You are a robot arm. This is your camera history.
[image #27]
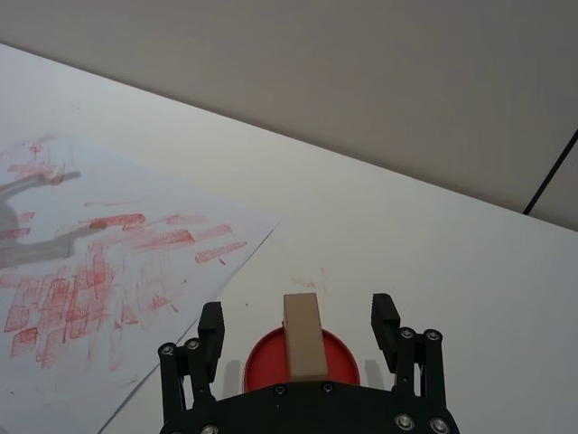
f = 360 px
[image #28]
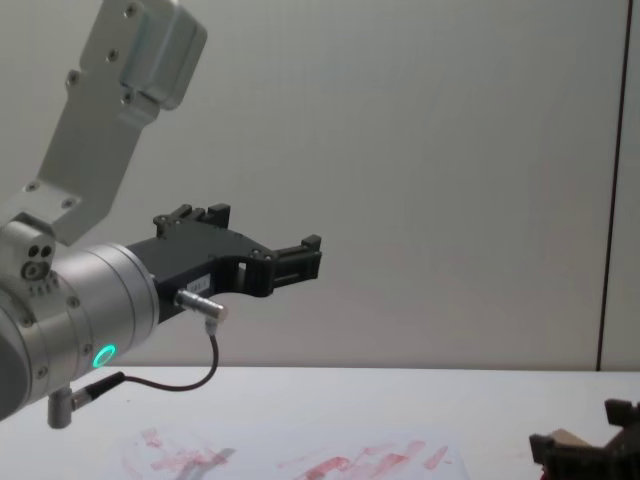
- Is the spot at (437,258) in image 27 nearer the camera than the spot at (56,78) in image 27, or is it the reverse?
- The spot at (437,258) in image 27
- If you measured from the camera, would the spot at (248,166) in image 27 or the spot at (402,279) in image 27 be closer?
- The spot at (402,279) in image 27
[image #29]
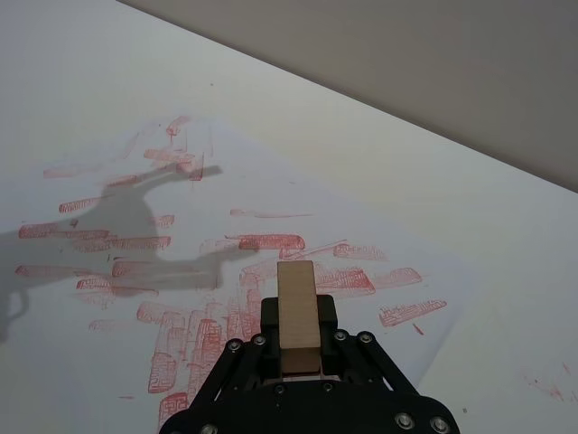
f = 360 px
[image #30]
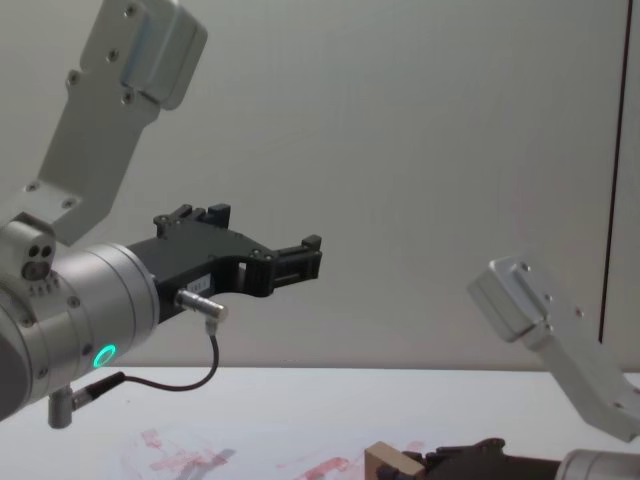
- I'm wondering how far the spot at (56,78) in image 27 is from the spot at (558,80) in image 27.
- Approx. 59.9 centimeters
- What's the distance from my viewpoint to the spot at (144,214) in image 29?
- Approx. 23.9 centimeters
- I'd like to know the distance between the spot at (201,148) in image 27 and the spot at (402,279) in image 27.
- Approx. 24.7 centimeters
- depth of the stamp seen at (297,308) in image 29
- Approx. 15.5 centimeters
